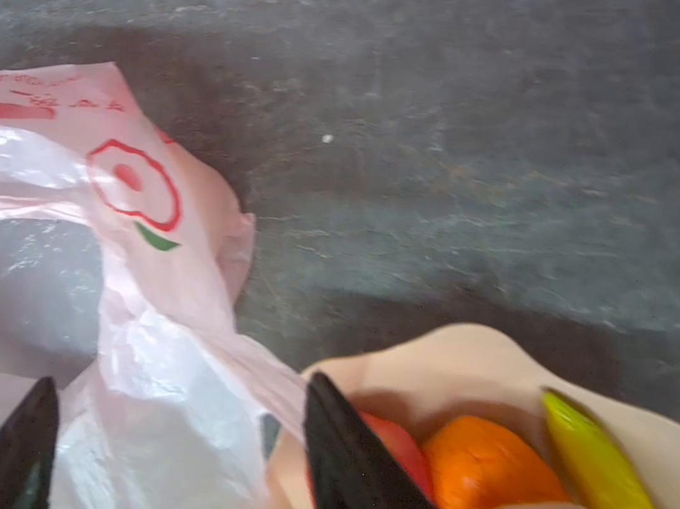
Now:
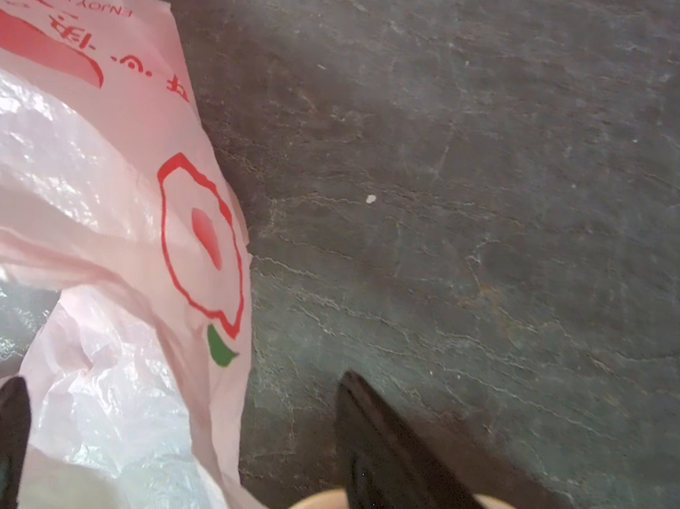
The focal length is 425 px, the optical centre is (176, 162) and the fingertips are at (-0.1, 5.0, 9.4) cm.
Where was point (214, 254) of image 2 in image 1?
[134, 183]
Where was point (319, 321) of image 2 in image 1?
[315, 250]
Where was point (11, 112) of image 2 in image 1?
[0, 144]
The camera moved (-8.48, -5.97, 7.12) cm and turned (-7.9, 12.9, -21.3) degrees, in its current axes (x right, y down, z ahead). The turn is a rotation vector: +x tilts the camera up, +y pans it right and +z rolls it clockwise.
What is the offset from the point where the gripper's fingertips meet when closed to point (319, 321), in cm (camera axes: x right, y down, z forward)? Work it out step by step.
In image 1: (315, 250)
Lens distortion: small
With the camera's turn undone = (315, 250) rotated by (7.9, -12.9, 21.3) degrees = (187, 214)
Disparity in x = 187 - 319 = -132 px
Pixels from centre = 187 - 176 = 11 px
Depth = (focal length * move right - pixels from centre * move ahead) / disparity = (425 * (-8.48) - 11 * 7.12) / (-132) = (-3604 - 78.32) / (-132) = -3682.32 / (-132) = 27.9 cm
Right of the camera: about 9.4 cm
Down from the camera: about 9.8 cm
Offset = (right, down, depth) - fingertips = (9.4, 9.8, 27.9) - (-0.1, 5.0, 9.4) = (9.5, 4.8, 18.5) cm
Would the fingertips close on that exact spot? no
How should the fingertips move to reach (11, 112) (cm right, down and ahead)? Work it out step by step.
In image 1: (0, 144)
Lens distortion: small
With the camera's turn undone = (0, 144) rotated by (7.9, -12.9, 21.3) degrees = (-96, -14)
Disparity in y = -14 - 112 = -126 px
Pixels from centre = -14 - 162 = -176 px
Depth = (focal length * move down - pixels from centre * move ahead) / disparity = (425 * (-5.97) - (-176) * 7.12) / (-126) = (-2537.25 - (-1253.12)) / (-126) = -1284.13 / (-126) = 10.2 cm
Right of the camera = (x - centre x) * depth / focal length = (11 - 176) * 10.2 / 425 = -4.0 cm
Down from the camera = (y - centre y) * depth / focal length = (112 - 162) * 10.2 / 425 = -1.2 cm
Offset = (right, down, depth) - fingertips = (-4.0, -1.2, 10.2) - (-0.1, 5.0, 9.4) = (-3.9, -6.2, 0.8) cm
Would the fingertips close on that exact spot? no
